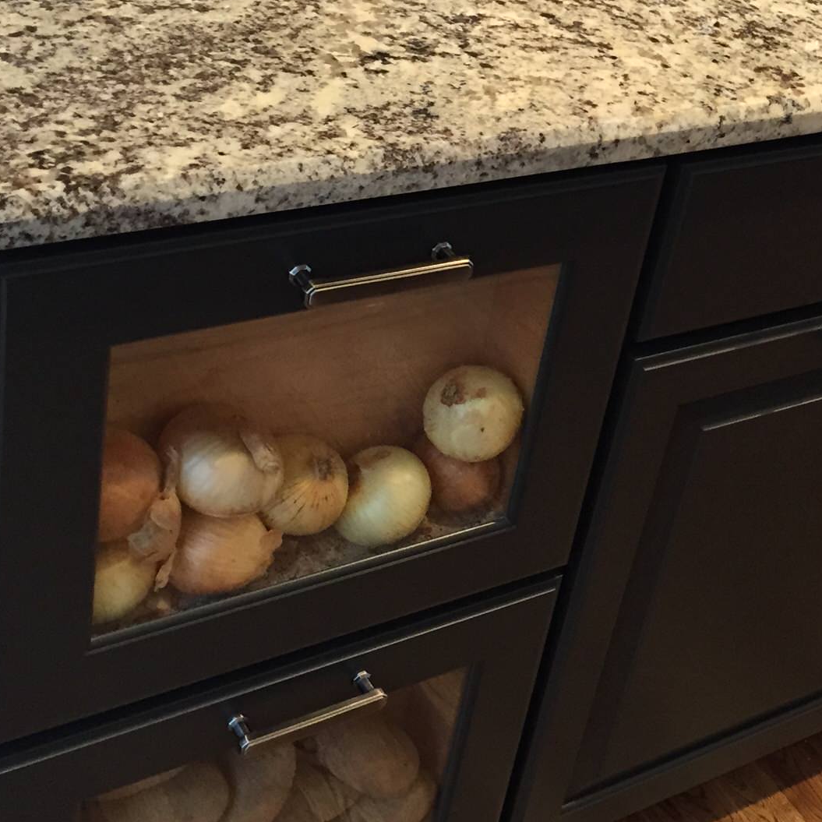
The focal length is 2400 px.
the yellow onion located at (x=220, y=461) width (real): 0.3 ft
the yellow onion located at (x=220, y=461) camera range: 5.2 ft
